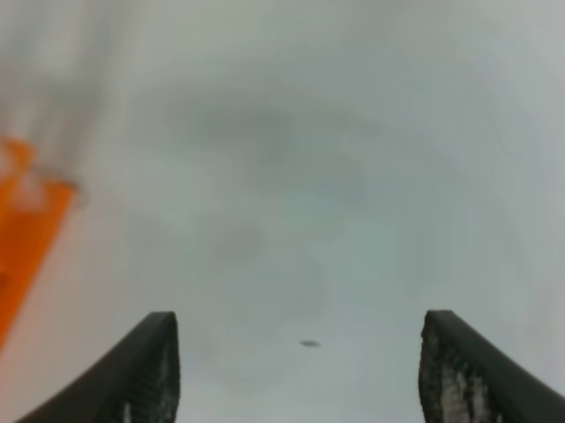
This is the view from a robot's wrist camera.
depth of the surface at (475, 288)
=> 0.251 meters
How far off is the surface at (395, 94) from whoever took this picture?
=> 0.280 meters
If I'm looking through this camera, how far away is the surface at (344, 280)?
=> 0.248 meters
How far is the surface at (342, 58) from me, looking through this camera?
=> 0.285 meters
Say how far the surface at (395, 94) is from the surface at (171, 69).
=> 0.116 meters
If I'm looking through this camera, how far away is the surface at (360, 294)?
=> 0.247 meters
